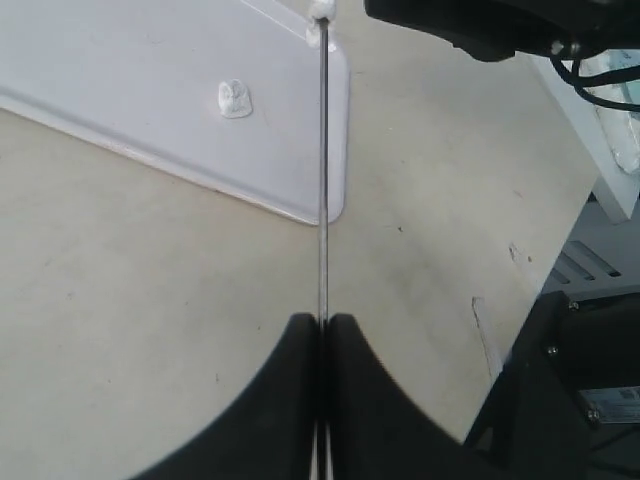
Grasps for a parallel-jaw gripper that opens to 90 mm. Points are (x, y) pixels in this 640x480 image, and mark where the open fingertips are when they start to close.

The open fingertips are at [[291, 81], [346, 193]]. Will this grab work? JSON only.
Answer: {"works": true}

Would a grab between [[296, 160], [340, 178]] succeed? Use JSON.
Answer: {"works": true}

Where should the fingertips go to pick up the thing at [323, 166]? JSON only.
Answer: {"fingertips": [[283, 64], [360, 140]]}

